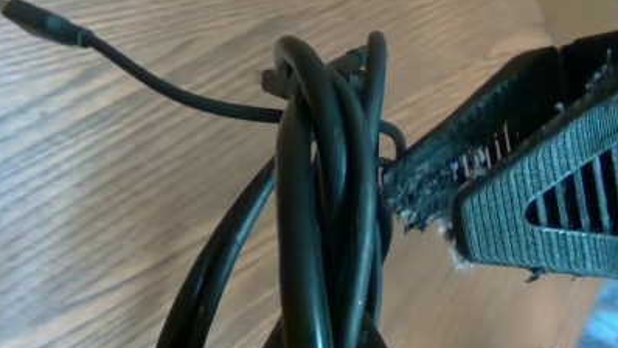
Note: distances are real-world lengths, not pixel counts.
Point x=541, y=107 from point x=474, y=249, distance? 84 millimetres
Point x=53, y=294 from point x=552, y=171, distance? 267 millimetres
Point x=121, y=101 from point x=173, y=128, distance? 37 millimetres
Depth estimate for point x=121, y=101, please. 327 millimetres
